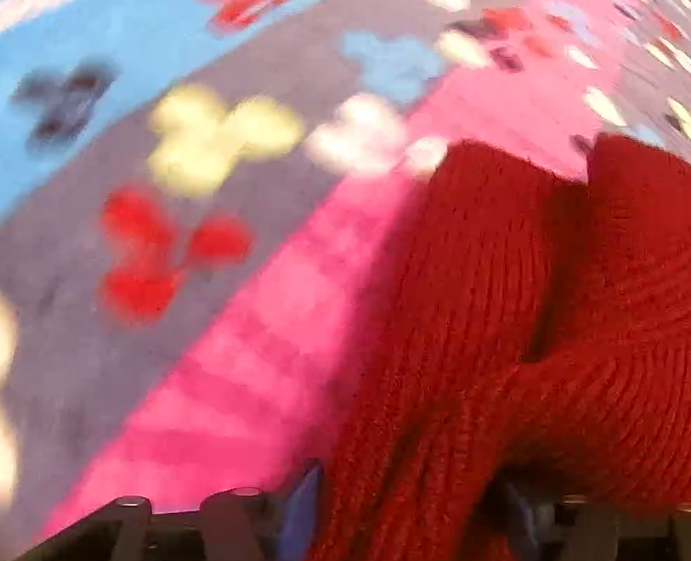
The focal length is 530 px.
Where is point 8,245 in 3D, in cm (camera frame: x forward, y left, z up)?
(17.3, 13.1, 1.7)

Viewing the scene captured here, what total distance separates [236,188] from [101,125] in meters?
0.071

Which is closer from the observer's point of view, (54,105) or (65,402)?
(65,402)

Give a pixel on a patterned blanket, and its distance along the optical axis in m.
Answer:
(159,81), 0.232 m

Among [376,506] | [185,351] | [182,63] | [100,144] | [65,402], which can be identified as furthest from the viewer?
[182,63]

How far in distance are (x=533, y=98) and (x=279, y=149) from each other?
203 mm

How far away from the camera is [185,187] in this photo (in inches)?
8.31

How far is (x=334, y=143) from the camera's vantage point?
25.0cm

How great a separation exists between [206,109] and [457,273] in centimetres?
14.3

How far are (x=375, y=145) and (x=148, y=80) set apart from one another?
0.119 m

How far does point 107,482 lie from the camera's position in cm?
15.2

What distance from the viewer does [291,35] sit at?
0.279 m

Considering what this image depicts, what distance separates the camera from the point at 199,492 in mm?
161

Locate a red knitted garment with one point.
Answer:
[626, 308]

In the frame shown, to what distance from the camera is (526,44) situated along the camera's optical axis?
37.8 cm

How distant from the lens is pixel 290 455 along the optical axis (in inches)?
6.96

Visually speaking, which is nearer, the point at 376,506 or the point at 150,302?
the point at 376,506

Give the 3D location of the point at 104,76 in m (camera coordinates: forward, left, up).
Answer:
(0.222, 0.118, 0.100)

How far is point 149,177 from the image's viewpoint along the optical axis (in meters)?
0.207
